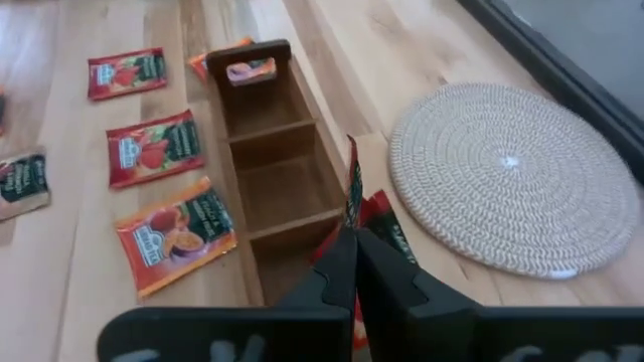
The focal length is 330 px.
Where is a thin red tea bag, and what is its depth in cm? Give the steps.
Position in the image: (126, 73)
Endpoints: (90, 80), (164, 67)
Apparent size = sqrt((164 - 90)**2 + (80 - 67)**2) = 75 px
Real size ~ 7.4 cm
Distance from the camera = focal length * real size / apparent size = 330 * 7.4 / 75 = 32.6 cm
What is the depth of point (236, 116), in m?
0.30
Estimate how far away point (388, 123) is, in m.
0.31
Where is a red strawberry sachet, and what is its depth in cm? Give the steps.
Position in the image: (155, 150)
Endpoints: (110, 160), (197, 138)
Apparent size = sqrt((197 - 110)**2 + (160 - 138)**2) = 90 px
Real size ~ 7.3 cm
Distance from the camera = focal length * real size / apparent size = 330 * 7.3 / 90 = 26.8 cm
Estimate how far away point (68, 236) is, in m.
0.24
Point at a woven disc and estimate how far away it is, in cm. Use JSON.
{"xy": [513, 180], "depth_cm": 26.6}
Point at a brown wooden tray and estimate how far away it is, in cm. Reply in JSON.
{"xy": [280, 156], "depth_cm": 26.0}
